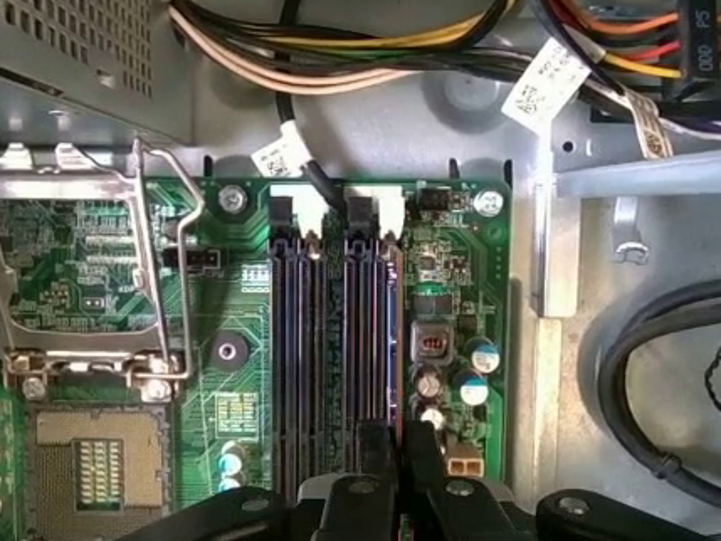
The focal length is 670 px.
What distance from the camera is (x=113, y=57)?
13.0cm

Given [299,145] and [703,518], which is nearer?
[299,145]

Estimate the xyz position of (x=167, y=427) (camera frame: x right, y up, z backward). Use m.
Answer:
(-0.056, -0.045, -0.191)

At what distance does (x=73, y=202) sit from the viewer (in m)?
0.186

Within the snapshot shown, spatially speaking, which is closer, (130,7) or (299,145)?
(130,7)

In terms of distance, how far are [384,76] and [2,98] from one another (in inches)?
4.37

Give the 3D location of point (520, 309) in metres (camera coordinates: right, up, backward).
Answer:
(0.048, -0.012, -0.202)

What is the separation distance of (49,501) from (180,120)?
0.117 m

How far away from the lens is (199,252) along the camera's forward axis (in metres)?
0.185

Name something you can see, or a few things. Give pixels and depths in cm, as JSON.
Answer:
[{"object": "green motherboard", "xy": [79, 303], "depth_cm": 18.8}]

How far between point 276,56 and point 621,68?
90 mm

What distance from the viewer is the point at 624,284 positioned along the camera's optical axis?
8.15 inches

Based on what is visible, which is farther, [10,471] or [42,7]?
[10,471]

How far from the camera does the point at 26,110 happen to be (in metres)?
0.115

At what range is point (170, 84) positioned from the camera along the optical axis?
170mm

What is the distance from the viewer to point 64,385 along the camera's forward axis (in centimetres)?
19.1

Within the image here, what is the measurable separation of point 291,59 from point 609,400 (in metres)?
0.139

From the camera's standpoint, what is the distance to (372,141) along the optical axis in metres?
0.196
